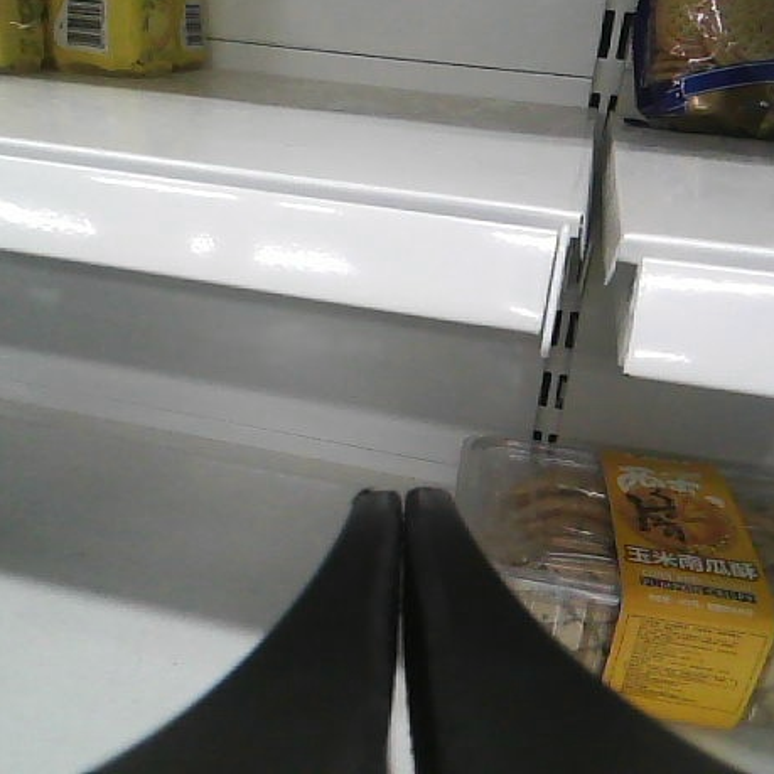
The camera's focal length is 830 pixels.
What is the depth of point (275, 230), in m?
0.24
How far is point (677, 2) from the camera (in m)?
0.42
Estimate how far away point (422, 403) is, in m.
0.65
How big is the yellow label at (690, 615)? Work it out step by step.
Real span ≈ 15.3 cm
Endpoints: (689, 462), (691, 720)
Span in the image = √((691 − 689)² + (720 − 462)²) = 258 px
